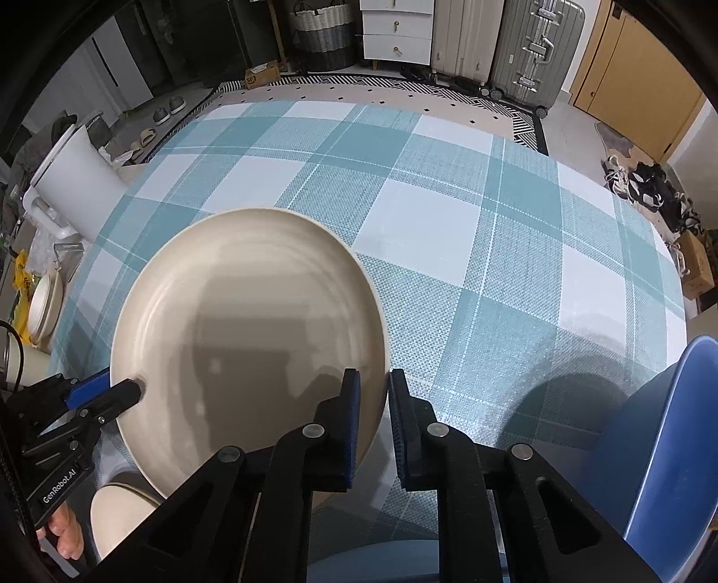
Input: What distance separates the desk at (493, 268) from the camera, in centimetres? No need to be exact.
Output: around 18 centimetres
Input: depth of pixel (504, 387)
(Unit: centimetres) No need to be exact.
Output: around 15 centimetres
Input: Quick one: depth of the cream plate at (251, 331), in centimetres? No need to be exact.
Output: around 17 centimetres
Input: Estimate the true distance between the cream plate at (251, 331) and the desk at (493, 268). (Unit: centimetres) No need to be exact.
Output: around 17 centimetres
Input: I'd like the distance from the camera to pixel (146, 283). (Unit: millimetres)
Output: around 155 millimetres
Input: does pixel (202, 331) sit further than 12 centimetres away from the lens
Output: yes
